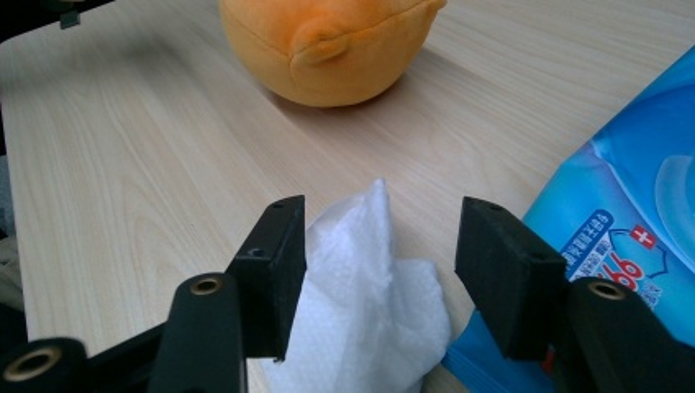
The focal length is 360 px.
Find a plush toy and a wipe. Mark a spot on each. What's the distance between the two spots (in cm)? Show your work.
Plush toy: pixel (327, 49), depth ≈ 19.6 cm
Wipe: pixel (369, 328), depth ≈ 13.1 cm
Difference across the image ≈ 13.1 cm
Depth difference = 19.6 − 13.1 = 6.5 cm
Distance = √(difference across the image² + depth difference²) = √(13.1² + 6.5²) = 14.6 cm
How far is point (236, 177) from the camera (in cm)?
23.1
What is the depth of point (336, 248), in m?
0.164
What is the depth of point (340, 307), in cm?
15.7
